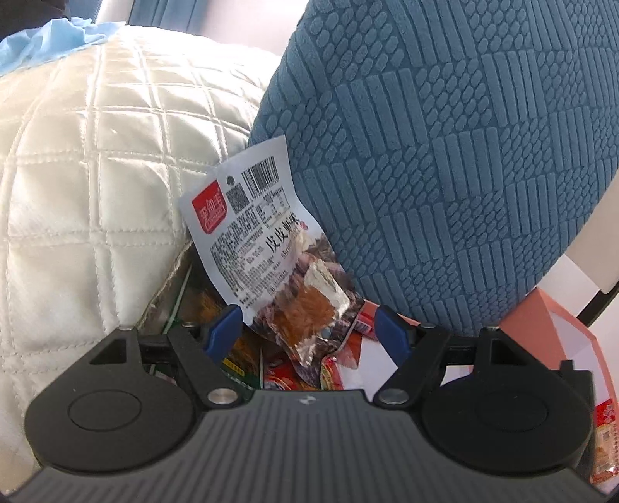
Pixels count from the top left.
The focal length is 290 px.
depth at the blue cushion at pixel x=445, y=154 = 21.3 cm
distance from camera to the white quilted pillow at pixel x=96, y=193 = 11.0 cm
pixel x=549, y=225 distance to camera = 22.6 cm
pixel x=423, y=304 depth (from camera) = 30.6 cm
